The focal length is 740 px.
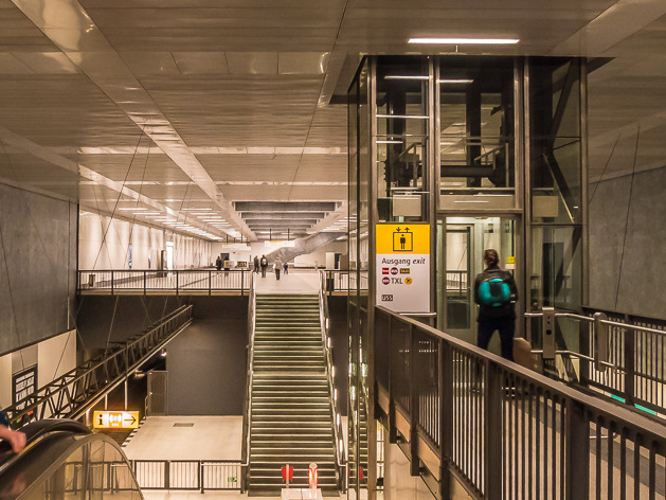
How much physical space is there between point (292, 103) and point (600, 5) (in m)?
4.46

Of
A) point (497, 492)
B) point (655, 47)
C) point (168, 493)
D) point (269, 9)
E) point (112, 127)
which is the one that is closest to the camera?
point (497, 492)

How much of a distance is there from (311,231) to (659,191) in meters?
42.7

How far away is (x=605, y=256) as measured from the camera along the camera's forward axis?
15.6m

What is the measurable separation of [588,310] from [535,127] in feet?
6.69

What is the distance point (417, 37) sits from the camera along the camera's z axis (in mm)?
7111

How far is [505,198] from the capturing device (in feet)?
26.8

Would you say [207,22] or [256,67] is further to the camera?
[256,67]

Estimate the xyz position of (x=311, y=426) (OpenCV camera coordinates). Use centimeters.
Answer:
(-62, 515, 2115)

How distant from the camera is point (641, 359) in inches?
305

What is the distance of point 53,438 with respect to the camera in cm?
276

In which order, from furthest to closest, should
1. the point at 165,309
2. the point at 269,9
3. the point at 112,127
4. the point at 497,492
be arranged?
1. the point at 165,309
2. the point at 112,127
3. the point at 269,9
4. the point at 497,492

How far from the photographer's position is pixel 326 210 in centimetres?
3709

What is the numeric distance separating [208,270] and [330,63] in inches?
836

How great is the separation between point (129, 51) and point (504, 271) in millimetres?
4245

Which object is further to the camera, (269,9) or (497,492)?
(269,9)

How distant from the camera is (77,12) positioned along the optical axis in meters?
6.16

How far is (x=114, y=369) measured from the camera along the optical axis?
15960mm

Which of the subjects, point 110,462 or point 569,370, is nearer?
point 110,462

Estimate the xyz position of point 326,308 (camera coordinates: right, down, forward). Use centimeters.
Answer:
(-22, 197, 2439)

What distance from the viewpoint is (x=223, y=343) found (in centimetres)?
2749

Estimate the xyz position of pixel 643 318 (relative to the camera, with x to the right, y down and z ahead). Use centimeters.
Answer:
(334, 75, 813)

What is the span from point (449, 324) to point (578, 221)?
176 cm
